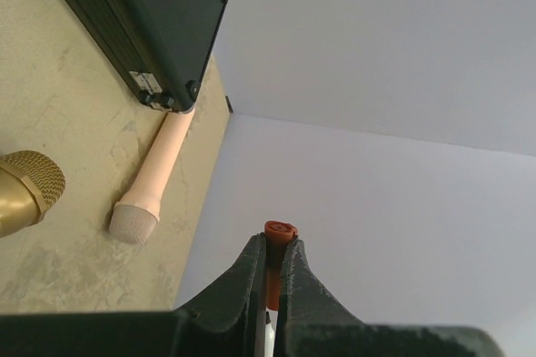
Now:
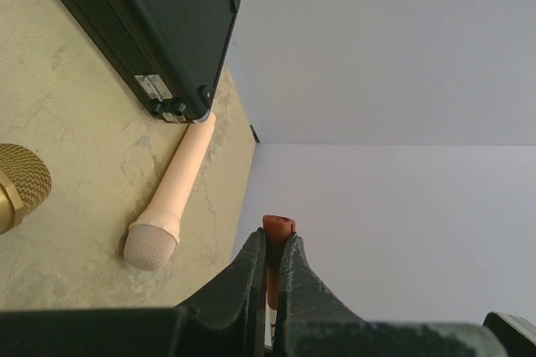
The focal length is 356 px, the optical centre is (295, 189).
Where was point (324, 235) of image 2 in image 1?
[286, 210]
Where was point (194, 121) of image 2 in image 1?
[180, 112]
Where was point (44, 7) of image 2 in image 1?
[54, 13]
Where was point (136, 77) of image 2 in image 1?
[131, 72]
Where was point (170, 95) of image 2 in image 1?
[160, 90]
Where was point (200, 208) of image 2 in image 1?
[175, 181]
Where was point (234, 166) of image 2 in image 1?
[208, 139]
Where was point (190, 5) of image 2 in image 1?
[186, 8]
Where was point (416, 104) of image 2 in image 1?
[383, 100]
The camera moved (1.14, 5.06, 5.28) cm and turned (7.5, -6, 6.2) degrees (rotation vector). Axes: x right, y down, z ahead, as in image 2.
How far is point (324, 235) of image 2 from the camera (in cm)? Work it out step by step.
Match in image 1: (286, 210)
Lens distortion: small
With the camera's turn undone = (286, 210) rotated by (-7.5, 6, -6.2) degrees = (328, 256)
Disparity in y = 256 - 235 = 21 px
Pixels from centre = 256 - 189 = 67 px
Depth = (focal length × move down - pixels from centre × move ahead) / disparity = (356 × 5.06 - 67 × 5.28) / 21 = (1801.36 - 353.76) / 21 = 1447.6 / 21 = 68.9 cm
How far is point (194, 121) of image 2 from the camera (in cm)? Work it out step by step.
Match in image 1: (180, 112)
Lens distortion: small
With the camera's turn undone = (180, 112) rotated by (-7.5, 6, -6.2) degrees = (217, 171)
Disparity in y = 171 - 121 = 50 px
Pixels from centre = 171 - 189 = -18 px
Depth = (focal length × move down - pixels from centre × move ahead) / disparity = (356 × 5.06 - (-18) × 5.28) / 50 = (1801.36 - (-95.04)) / 50 = 1896.4 / 50 = 37.9 cm
